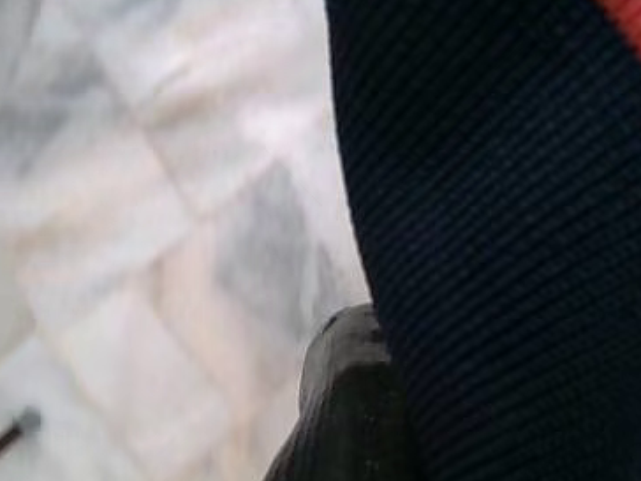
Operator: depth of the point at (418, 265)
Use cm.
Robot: 5.6
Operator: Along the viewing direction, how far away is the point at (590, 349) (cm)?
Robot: 5.1
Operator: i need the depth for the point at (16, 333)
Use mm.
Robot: 939
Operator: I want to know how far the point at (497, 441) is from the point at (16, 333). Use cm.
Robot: 97.8
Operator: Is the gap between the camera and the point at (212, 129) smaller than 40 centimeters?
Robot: no
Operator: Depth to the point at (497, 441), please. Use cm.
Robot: 5.2
